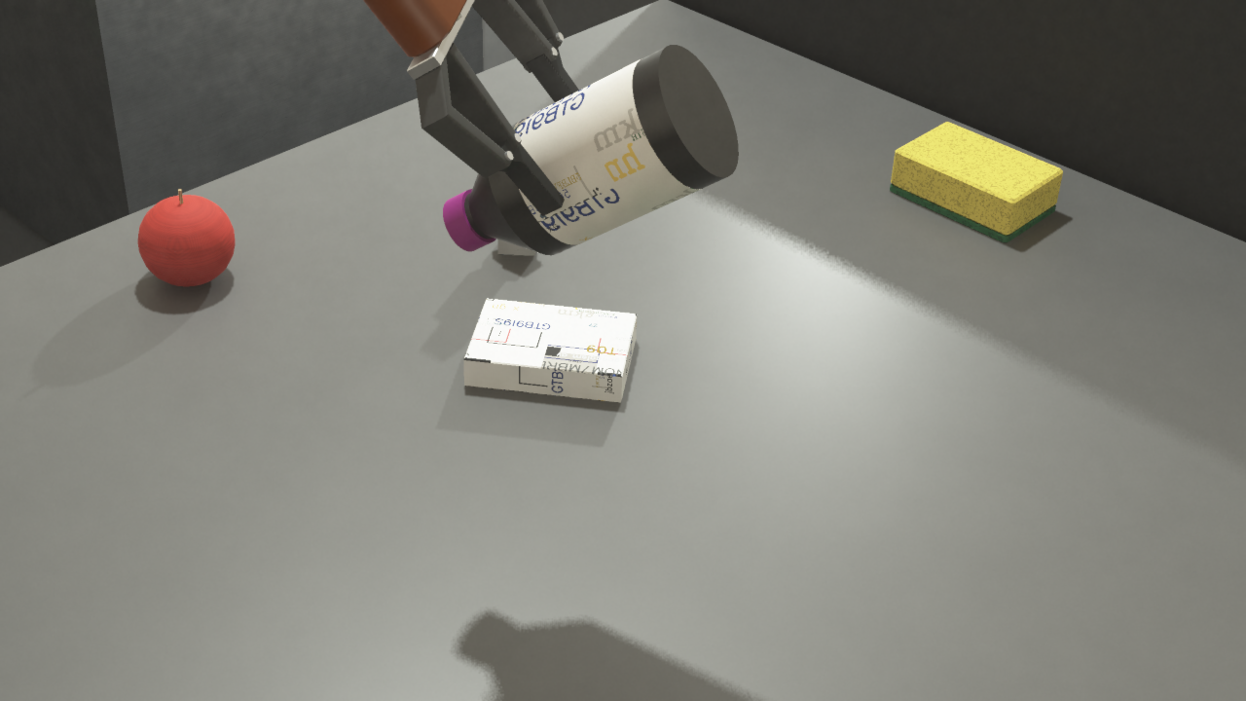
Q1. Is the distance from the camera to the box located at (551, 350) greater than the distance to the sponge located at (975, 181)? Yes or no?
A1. no

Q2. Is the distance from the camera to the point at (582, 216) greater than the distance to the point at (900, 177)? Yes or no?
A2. no

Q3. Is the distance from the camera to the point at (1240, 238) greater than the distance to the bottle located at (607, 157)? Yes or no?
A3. yes

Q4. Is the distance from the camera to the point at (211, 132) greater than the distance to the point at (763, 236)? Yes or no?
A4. yes

